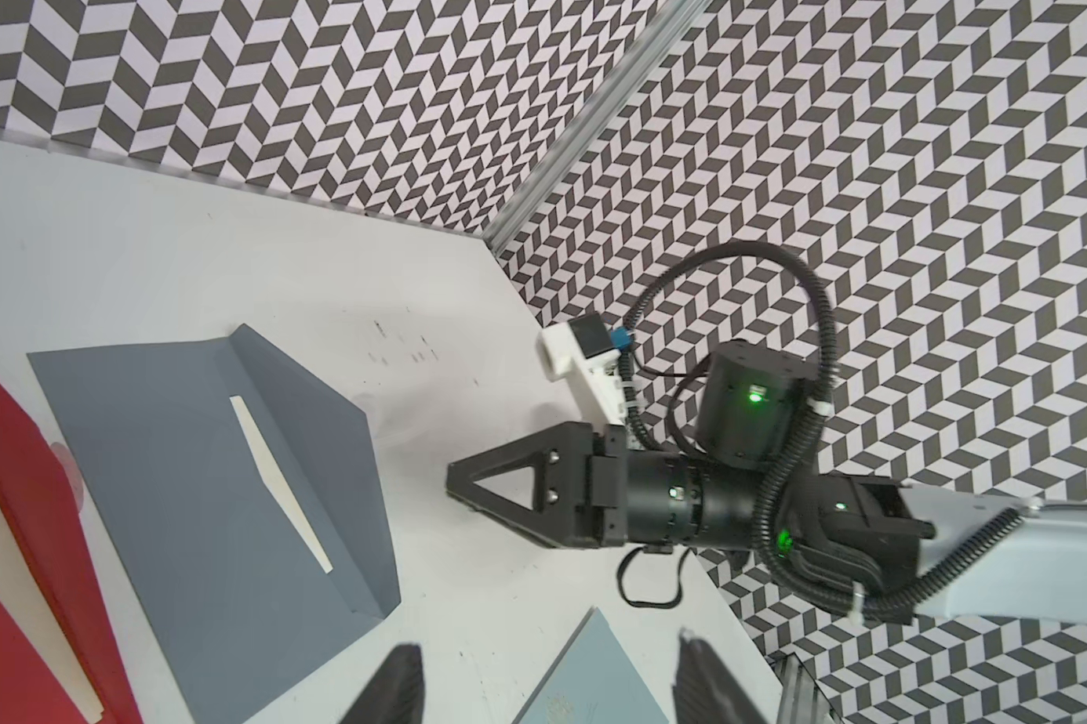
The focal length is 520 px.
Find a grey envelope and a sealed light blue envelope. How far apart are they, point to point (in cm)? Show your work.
Grey envelope: at (215, 501), depth ≈ 32.1 cm
Sealed light blue envelope: at (582, 714), depth ≈ 40.9 cm
Offset in the image plane ≈ 29.2 cm
Depth offset = 40.9 − 32.1 = 8.8 cm
Total distance = √(offset in the image plane² + depth offset²) = √(29.2² + 8.8²) = 30.5 cm
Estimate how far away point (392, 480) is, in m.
0.425
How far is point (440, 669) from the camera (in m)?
0.353
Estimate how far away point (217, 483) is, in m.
0.328
